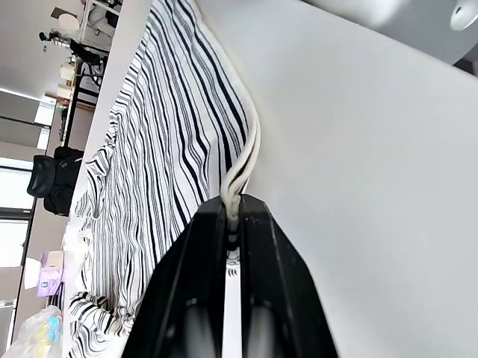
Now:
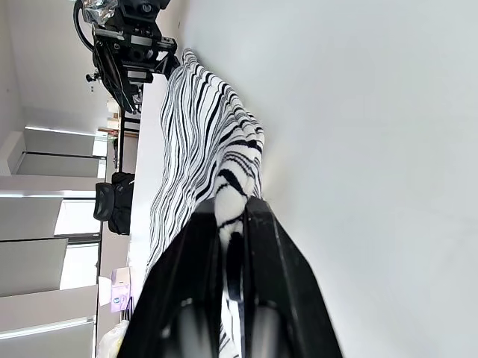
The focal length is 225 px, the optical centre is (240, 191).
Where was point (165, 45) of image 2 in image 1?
moved
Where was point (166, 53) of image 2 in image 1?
moved
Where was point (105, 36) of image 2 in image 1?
moved
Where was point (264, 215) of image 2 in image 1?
on the gripper
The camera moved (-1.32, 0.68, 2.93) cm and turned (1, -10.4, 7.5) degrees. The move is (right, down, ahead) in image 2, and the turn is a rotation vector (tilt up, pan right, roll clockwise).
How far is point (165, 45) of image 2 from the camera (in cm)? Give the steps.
Same point in image 1: it moved, so can't triangulate
Depth: about 28.5 cm
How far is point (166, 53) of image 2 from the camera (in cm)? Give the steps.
Same point in image 1: it moved, so can't triangulate
Depth: about 29.0 cm
